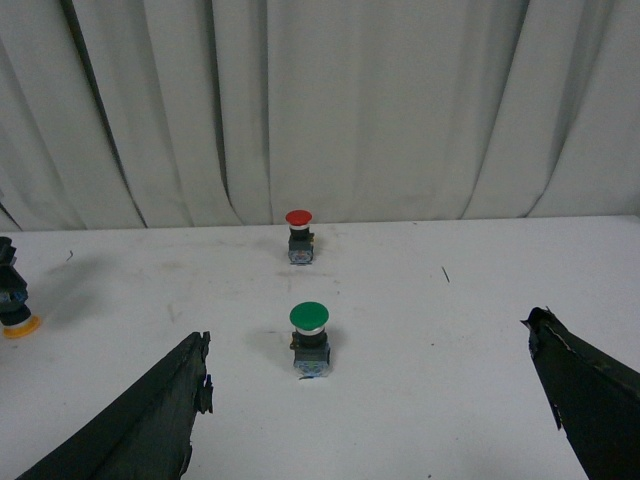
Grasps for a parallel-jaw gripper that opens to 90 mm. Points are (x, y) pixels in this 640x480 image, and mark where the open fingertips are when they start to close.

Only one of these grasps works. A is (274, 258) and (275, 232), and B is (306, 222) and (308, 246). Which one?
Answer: B

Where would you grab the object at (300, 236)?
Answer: [[280, 234], [319, 233]]

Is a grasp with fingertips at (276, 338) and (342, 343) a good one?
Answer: Yes

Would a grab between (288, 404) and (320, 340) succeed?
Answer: No

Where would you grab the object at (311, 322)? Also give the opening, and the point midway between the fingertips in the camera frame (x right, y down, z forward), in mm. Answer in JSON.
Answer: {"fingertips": [[281, 335], [339, 336]], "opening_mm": 59, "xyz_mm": [-10, 91, 400]}

